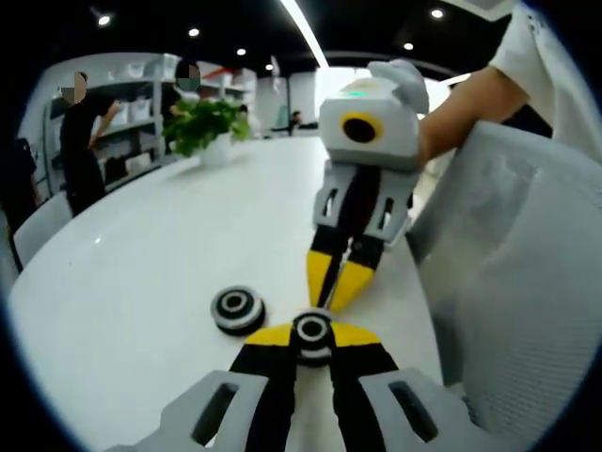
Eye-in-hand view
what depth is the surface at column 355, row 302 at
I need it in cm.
16 centimeters
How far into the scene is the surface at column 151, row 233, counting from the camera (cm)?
27 centimeters
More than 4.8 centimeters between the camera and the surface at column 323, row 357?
yes
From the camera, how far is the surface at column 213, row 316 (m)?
0.13 meters
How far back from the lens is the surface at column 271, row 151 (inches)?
37 inches
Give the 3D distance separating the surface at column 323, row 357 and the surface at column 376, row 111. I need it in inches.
6 inches
